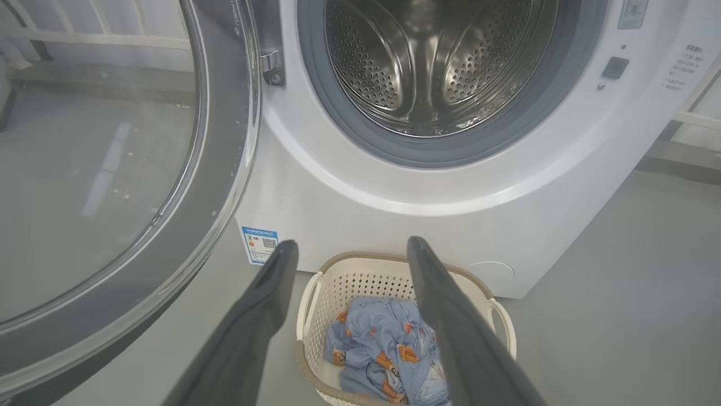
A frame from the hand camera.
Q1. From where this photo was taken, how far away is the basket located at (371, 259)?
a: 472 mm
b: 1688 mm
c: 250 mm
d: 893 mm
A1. a

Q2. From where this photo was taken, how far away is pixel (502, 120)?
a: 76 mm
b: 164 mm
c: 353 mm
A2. c

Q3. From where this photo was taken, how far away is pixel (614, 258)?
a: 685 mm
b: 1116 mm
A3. a

